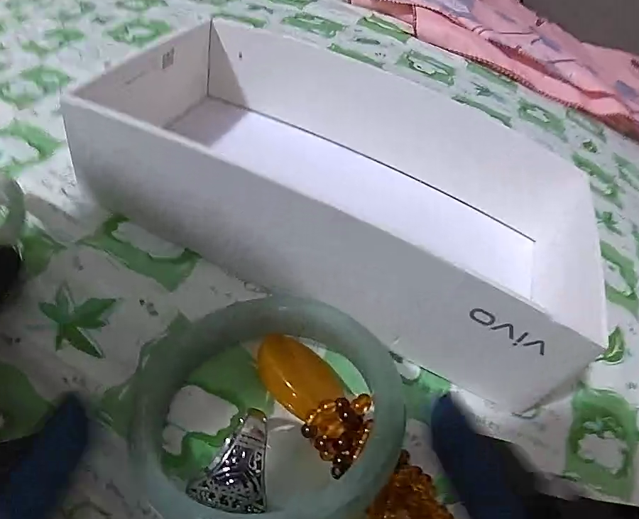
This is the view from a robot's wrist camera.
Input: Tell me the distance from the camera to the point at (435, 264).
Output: Roughly 10.6 cm.
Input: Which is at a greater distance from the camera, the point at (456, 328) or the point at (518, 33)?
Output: The point at (518, 33).
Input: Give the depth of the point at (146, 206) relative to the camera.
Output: Roughly 13.9 cm.
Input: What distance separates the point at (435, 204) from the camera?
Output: Roughly 18.8 cm.
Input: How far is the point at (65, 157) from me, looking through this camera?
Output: Roughly 16.3 cm.
